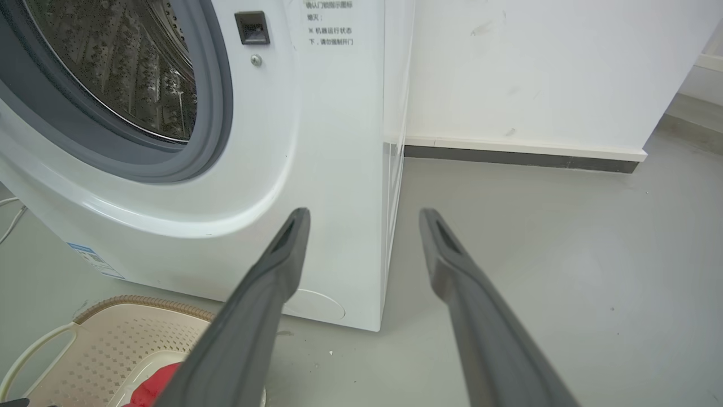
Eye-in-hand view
> How far from the camera would you say point (309, 98) is (cm)? Tell me briefly.
Depth: 21.2 centimeters.
> dist point (227, 350) to point (252, 196) (cm)? Tell me briefly.
It comes to 29.1 centimeters.
> Depth to point (227, 350), please. (Unit: cm) Tell me briefly.
Estimated at 5.9 centimeters.
> Camera distance of point (421, 109) (cm)? Tell me briefly.
Roughly 82.3 centimeters.
> Depth estimate for point (367, 252), please. (Unit: cm) Tell me briefly.
Its depth is about 33.3 centimeters.
> How far is point (418, 263) from me, looking through this camera (cm)? Tell me briefly.
Somewhere near 62.1 centimeters.
> Find the distance between point (420, 297) and the camera. (Unit: cm) Tell me briefly.
I'd estimate 55.9 centimeters.
